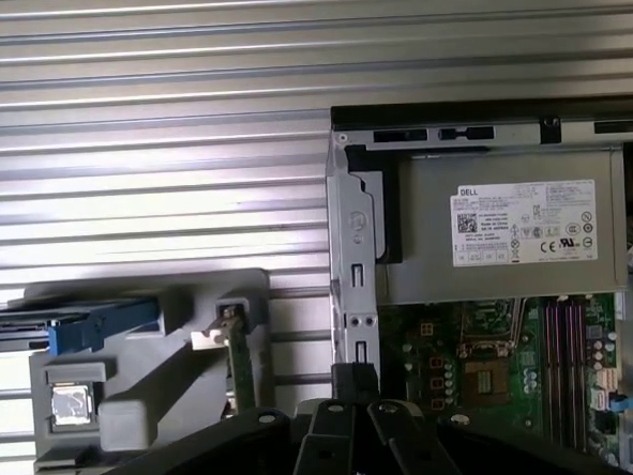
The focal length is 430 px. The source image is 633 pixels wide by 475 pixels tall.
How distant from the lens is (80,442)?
368 mm

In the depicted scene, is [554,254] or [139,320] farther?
[139,320]

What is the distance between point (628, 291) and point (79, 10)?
1.801ft

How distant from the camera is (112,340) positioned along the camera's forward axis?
37.1 cm

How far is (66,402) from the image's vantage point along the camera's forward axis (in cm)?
36.0

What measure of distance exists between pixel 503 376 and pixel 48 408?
403 millimetres

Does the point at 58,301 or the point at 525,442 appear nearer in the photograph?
the point at 525,442

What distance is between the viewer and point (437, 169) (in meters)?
0.22

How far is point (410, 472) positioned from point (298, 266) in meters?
0.30

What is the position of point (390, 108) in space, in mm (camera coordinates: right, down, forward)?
(37, -64, 213)

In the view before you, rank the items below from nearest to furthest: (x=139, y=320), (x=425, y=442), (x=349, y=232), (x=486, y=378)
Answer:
(x=425, y=442) < (x=349, y=232) < (x=139, y=320) < (x=486, y=378)

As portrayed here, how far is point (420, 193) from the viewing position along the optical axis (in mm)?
222

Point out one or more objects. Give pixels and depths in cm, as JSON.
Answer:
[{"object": "ram", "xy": [238, 365], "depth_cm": 30.6}]

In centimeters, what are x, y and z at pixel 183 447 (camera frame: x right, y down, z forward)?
(-2.9, 4.7, 9.2)

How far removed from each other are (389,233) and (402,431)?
0.396 feet

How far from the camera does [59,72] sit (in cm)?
38.0

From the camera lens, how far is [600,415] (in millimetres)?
361

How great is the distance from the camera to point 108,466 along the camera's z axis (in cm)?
36.0
